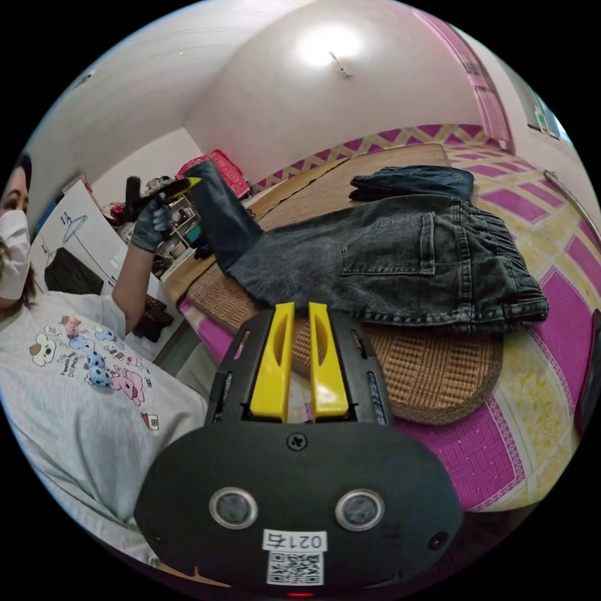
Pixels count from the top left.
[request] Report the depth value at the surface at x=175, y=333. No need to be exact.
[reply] It's about 234 centimetres away.
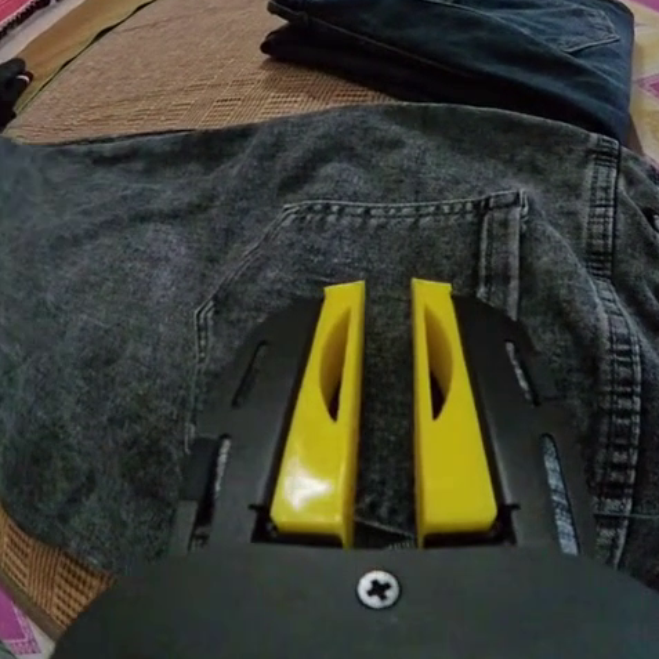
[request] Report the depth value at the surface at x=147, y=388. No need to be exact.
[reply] It's about 21 centimetres away.
